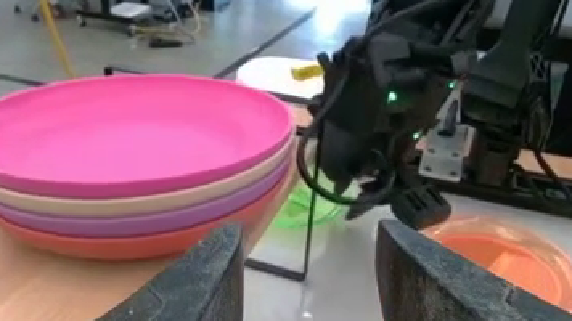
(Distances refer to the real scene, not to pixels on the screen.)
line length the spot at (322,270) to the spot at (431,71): 214 mm.
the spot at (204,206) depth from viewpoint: 252 mm.
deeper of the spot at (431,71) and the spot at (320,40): The spot at (320,40).
